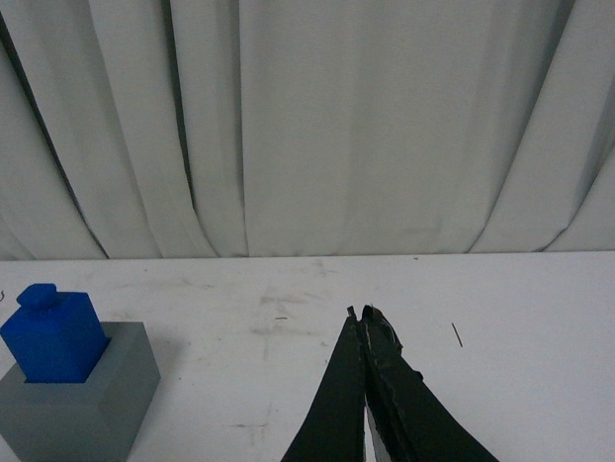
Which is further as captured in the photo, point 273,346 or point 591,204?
point 591,204

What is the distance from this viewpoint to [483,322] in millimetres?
480

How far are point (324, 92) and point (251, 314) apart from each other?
280 millimetres

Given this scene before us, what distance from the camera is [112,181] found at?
1.663 feet

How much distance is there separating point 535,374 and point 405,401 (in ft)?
1.40

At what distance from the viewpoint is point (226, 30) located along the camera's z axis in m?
0.40

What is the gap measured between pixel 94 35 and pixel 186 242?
11.00 inches

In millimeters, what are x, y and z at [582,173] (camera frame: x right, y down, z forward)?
(362, -75, 511)

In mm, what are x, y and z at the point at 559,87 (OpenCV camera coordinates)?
(282, -161, 437)

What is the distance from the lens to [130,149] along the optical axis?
1.537 feet

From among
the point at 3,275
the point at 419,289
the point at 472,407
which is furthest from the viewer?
the point at 3,275

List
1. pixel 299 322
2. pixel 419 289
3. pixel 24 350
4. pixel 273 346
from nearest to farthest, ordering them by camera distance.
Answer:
pixel 24 350, pixel 273 346, pixel 299 322, pixel 419 289

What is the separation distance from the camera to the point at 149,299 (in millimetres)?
523

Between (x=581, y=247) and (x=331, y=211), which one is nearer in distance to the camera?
(x=331, y=211)

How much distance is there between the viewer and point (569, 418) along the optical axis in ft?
1.20

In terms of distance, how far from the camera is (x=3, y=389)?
30.4 cm

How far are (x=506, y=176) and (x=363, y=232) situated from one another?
0.20 meters

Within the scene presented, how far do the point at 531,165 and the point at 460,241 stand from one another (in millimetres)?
145

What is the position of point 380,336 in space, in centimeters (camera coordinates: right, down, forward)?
(1.6, 2.4, 8.7)

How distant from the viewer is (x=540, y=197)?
20.82 inches

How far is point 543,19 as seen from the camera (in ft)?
1.36

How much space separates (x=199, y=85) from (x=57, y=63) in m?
0.15
